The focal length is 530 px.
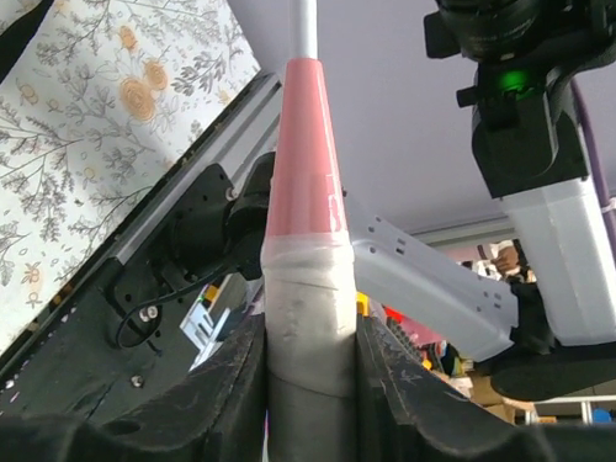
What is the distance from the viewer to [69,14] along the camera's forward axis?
0.432m

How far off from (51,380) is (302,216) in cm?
30.3

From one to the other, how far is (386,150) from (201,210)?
35.3 cm

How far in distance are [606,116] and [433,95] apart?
205 millimetres

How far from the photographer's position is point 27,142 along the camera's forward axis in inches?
14.81

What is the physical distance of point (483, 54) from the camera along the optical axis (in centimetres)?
28.1

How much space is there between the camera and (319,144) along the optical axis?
0.418ft

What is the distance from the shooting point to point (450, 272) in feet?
1.435

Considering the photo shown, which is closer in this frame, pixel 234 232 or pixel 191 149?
pixel 234 232

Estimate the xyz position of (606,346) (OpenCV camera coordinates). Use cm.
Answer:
(23.7, 9.2, 40.5)

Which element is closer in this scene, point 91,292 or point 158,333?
point 91,292

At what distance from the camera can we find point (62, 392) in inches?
14.01

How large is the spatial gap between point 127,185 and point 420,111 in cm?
40.1

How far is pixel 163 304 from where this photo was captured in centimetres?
44.1

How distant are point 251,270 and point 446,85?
0.384m

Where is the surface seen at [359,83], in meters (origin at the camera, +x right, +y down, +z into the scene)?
(0.066, -0.190, 0.692)

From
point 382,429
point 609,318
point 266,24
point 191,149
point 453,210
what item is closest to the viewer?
point 382,429

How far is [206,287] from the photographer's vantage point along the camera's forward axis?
0.509m

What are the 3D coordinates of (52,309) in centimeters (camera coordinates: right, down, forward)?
(-17.9, 5.6, 37.4)

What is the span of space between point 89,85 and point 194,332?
0.734 feet

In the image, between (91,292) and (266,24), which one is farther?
(266,24)

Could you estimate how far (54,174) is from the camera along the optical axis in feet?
1.279

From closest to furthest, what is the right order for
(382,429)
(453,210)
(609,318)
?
1. (382,429)
2. (609,318)
3. (453,210)
